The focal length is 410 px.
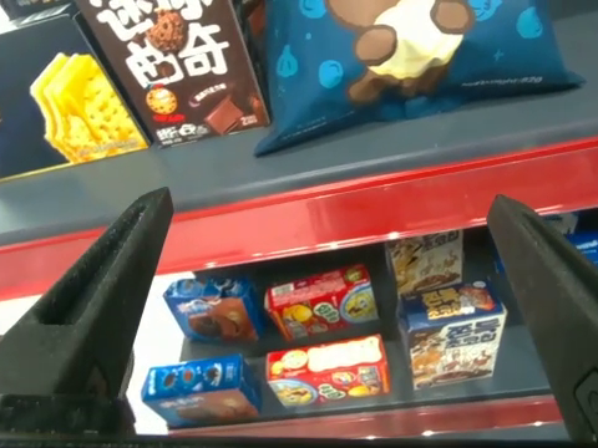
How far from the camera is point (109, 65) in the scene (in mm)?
270

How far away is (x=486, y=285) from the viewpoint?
44.7cm

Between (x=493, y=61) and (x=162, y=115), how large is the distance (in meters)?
0.21

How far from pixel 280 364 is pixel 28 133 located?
1.195ft

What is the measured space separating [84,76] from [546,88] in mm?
295

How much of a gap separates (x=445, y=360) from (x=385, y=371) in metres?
0.07

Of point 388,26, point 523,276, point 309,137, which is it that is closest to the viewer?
point 523,276

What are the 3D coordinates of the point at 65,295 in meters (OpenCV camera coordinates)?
(-0.049, 0.015, 0.085)

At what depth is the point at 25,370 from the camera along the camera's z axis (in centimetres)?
6.9

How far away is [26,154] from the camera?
32.2 cm

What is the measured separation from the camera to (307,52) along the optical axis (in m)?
0.23

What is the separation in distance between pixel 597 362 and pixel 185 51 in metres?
0.26

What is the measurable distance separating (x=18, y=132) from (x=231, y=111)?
0.542 ft

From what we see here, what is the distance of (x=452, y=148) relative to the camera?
236 millimetres

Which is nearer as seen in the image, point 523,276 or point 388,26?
point 523,276

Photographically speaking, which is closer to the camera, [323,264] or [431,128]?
[431,128]

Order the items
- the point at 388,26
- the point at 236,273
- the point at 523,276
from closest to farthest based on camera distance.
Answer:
the point at 523,276, the point at 388,26, the point at 236,273

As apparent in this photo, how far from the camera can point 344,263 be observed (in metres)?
0.61

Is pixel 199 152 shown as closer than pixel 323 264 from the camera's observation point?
Yes

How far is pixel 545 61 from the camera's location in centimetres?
22.8

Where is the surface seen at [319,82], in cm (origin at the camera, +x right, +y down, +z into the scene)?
(1.2, -8.0, 23.3)

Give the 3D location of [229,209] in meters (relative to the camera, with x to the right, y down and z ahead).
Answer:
(-0.042, -0.009, 0.256)

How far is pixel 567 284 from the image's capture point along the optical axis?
90 mm
